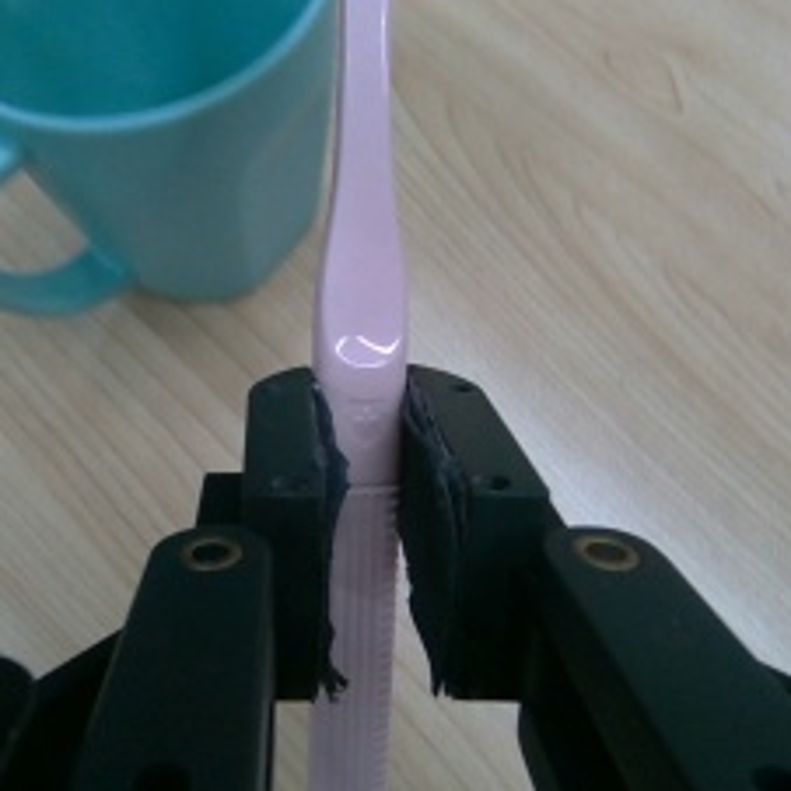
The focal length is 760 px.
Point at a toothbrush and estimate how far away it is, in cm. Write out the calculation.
Pixel: (362, 274)
Endpoints: (322, 388), (403, 389)
Size in the image = sqrt((403 - 322)**2 + (389 - 388)**2) = 81 px
True size ~ 1.0 cm
Distance = focal length * true size / size in the image = 760 * 1.0 / 81 = 9.4 cm
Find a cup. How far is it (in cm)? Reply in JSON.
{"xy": [141, 78], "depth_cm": 22.8}
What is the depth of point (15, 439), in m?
0.23
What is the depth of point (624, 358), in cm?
22.3
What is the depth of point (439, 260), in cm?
23.7
